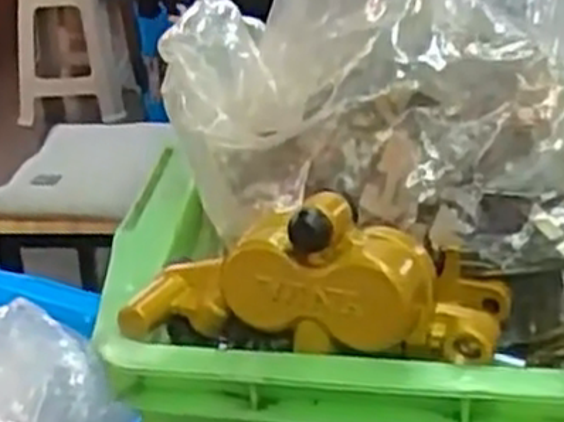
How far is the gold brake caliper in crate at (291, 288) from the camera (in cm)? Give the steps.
Edges: (121, 307), (501, 332)
Actual size ≈ 12.3 cm
Size in pixels = sqrt((501 - 121)^2 + (332 - 307)^2) = 381 px
Focal length ≈ 970 px
Distance from the camera = focal length * actual size / size in pixels = 970 * 12.3 / 381 = 31.3 cm
